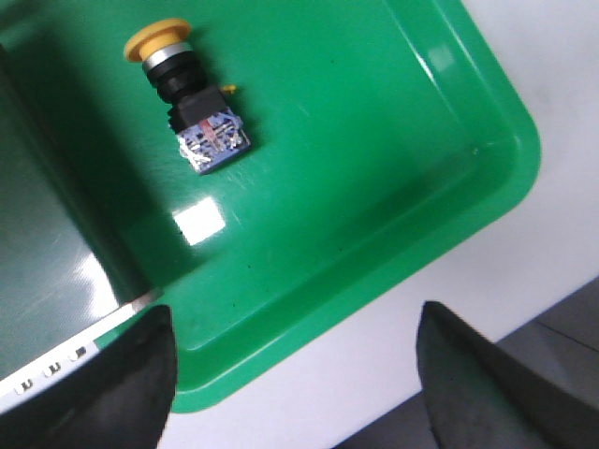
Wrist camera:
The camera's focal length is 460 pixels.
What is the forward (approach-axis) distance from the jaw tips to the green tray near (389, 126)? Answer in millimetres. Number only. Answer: 183
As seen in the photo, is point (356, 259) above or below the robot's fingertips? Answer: above
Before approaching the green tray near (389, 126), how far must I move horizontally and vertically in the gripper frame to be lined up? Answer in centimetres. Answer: right 5.2; up 2.2
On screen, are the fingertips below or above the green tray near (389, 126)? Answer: below
